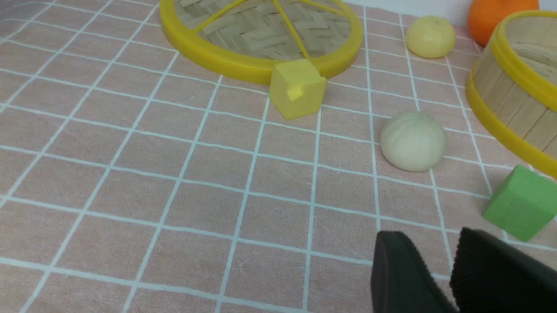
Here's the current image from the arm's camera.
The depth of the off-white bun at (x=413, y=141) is 31.9 cm.
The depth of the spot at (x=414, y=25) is 46.6 cm.
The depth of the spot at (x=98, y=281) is 22.4 cm.
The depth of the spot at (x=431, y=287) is 8.9 cm.
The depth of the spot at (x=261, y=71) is 37.0 cm.
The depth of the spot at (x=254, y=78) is 37.8 cm.
